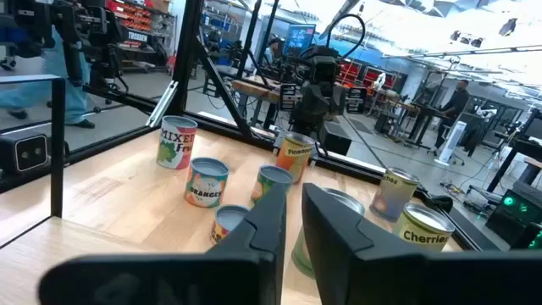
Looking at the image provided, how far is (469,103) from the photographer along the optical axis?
4.82 meters

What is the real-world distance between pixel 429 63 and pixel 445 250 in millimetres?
5291

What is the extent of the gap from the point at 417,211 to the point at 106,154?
0.53 metres

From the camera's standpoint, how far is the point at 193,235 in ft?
1.17

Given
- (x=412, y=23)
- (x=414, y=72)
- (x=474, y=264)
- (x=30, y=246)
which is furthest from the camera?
(x=414, y=72)

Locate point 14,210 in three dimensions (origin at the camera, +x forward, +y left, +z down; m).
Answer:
(0.310, 0.292, 0.067)

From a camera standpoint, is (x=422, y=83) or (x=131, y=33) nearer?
(x=131, y=33)

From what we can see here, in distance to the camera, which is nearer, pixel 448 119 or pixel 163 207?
pixel 163 207

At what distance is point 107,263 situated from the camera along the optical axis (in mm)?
34

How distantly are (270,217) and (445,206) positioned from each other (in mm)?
762

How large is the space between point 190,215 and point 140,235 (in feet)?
0.26

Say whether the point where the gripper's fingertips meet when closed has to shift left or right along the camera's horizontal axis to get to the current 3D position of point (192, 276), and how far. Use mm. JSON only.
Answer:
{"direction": "left", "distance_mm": 20}

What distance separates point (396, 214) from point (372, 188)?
0.523ft

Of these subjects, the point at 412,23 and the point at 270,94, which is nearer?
the point at 270,94

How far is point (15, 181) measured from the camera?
35.3 centimetres

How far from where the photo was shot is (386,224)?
0.55 m

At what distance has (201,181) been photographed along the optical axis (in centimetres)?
40.8

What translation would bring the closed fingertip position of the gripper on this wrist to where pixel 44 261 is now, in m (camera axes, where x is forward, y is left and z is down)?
(0.101, 0.186, 0.066)

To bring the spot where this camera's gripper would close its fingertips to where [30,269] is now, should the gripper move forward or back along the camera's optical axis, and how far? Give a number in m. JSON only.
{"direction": "forward", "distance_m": 0.091}

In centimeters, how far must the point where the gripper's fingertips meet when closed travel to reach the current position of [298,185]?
49.9

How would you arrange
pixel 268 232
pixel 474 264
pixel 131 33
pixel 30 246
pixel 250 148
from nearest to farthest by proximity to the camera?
pixel 474 264 → pixel 268 232 → pixel 30 246 → pixel 250 148 → pixel 131 33

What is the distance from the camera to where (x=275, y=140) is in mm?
805

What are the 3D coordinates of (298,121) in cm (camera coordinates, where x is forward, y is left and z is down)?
(65.0, -6.3, -7.2)

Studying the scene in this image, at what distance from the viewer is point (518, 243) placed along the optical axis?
281.0cm

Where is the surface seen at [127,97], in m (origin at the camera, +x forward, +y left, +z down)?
(0.804, 0.424, -0.159)

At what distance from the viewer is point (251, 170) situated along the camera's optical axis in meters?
0.61

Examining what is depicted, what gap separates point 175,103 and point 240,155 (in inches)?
9.96
